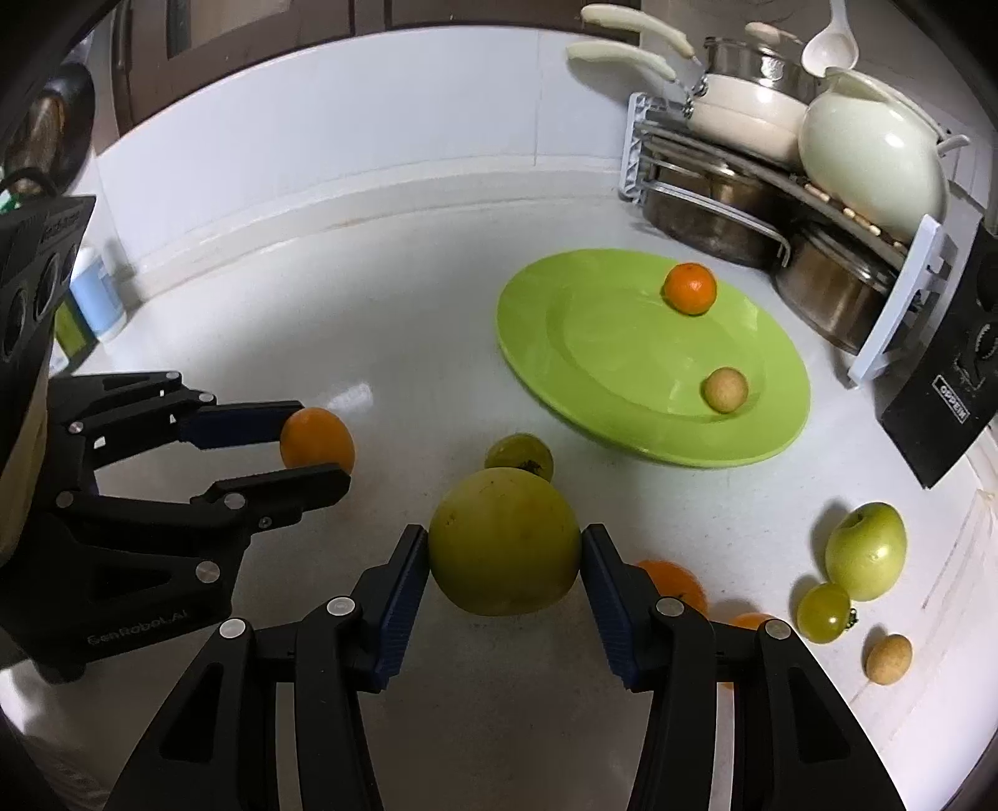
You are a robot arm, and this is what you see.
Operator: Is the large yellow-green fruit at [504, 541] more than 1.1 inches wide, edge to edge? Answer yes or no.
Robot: Yes.
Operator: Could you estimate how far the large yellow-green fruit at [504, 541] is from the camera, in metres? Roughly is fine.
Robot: Its depth is about 0.10 metres.
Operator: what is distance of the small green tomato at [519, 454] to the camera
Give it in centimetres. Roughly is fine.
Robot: 16 centimetres.
